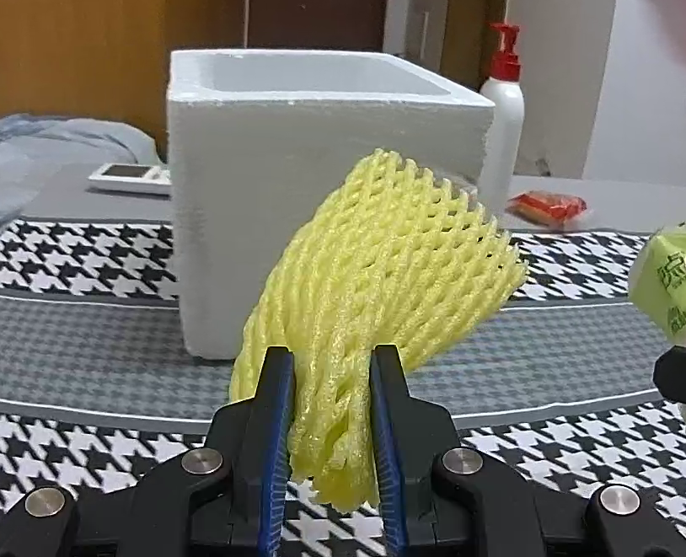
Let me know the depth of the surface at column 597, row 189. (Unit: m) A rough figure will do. 0.63 m
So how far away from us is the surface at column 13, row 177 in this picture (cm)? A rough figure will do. 107 cm
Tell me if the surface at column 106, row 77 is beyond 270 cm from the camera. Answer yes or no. no
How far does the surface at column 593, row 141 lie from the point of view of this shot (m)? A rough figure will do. 1.42 m
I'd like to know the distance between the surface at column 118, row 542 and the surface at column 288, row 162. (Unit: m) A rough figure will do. 0.21 m
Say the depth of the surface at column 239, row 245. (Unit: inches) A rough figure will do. 10 in
